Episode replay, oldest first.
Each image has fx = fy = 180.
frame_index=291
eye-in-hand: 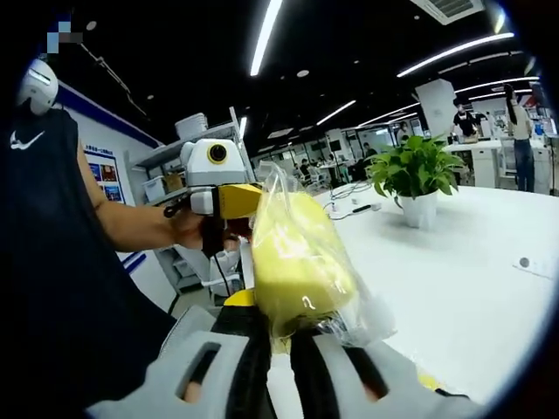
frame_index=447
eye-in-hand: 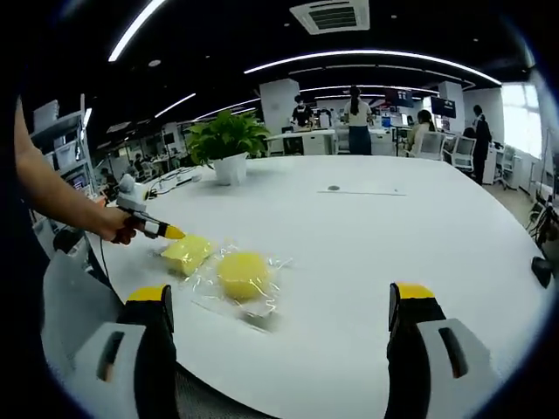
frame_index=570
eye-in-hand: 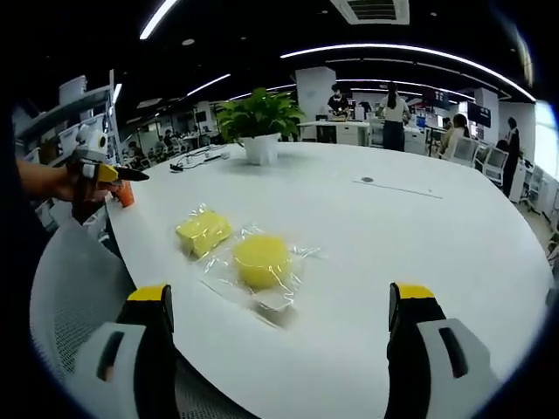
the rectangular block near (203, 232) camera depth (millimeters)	303
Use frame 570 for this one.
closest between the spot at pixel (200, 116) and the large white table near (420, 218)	large white table near (420, 218)
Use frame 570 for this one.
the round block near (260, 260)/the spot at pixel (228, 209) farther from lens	spot at pixel (228, 209)
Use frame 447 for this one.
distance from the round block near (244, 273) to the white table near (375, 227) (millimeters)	294
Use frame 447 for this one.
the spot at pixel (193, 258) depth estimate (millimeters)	315
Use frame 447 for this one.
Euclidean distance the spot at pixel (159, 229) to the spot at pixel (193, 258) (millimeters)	109
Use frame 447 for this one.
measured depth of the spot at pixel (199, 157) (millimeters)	747
